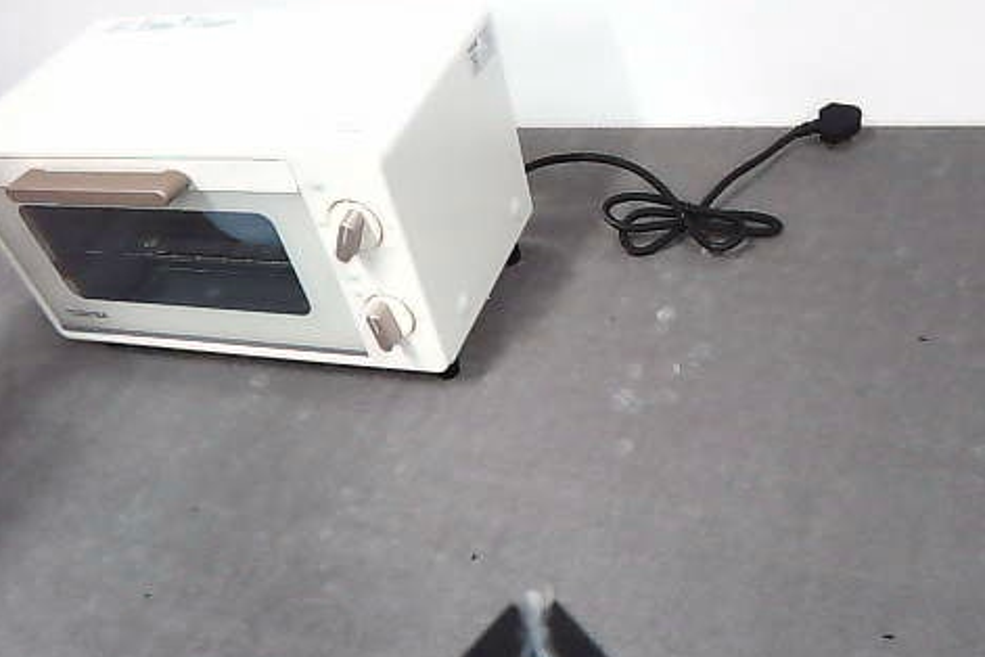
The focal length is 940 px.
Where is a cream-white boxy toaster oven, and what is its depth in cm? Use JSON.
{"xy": [266, 185], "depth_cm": 58.9}
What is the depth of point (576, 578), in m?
0.571
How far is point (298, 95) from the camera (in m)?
0.619
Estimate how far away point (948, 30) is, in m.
0.769
